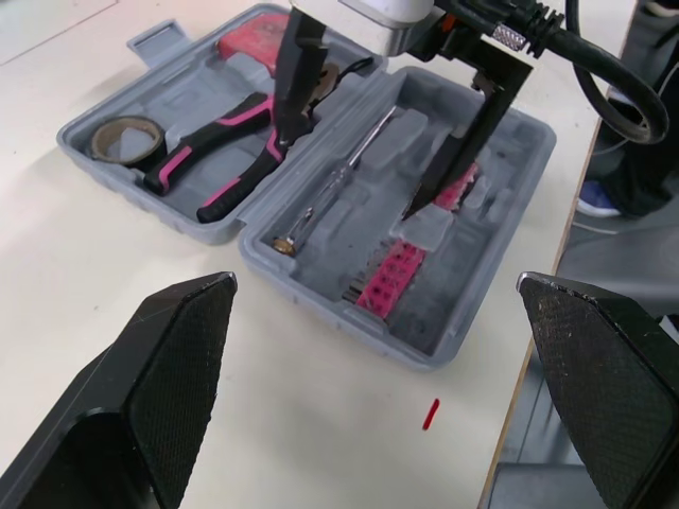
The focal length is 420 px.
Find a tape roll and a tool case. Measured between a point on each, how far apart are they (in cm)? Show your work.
Tape roll: pixel (109, 133), depth ≈ 25.0 cm
Tool case: pixel (189, 85), depth ≈ 28.4 cm
Gap across the image ≈ 5.6 cm
Depth gap = 28.4 − 25.0 = 3.4 cm
Straight-line distance = √(gap across the image² + depth gap²) = √(5.6² + 3.4²) = 6.6 cm
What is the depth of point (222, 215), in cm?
22.4
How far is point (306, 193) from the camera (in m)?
0.235
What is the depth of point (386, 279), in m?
0.210
